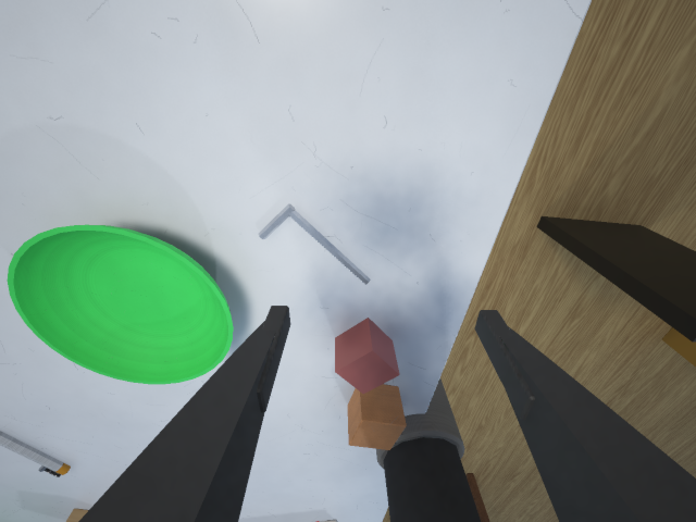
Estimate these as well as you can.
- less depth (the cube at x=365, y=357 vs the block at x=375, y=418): The cube
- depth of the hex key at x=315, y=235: 0.189 meters
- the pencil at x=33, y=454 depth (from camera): 0.305 meters
